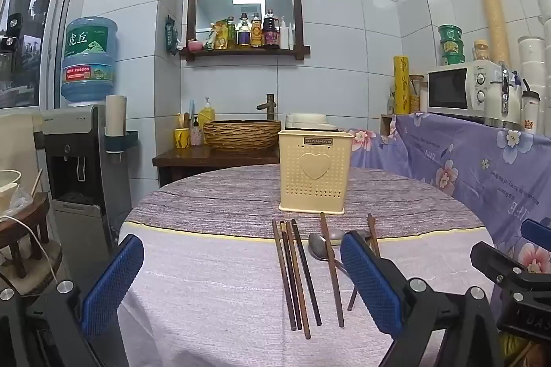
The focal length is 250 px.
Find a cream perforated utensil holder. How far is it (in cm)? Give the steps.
Pixel: (313, 158)
Edge pixels: (280, 170), (348, 173)
Apparent size = √((348 − 280)² + (173 − 170)²) = 68 px
Actual size ≈ 13.0 cm
Depth = focal length × actual size / apparent size = 250 × 13.0 / 68 = 47.8 cm
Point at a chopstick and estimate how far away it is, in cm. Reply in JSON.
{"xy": [275, 231], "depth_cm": 39.0}
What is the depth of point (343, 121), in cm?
143.1
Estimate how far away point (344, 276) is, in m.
0.266
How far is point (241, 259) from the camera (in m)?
0.320
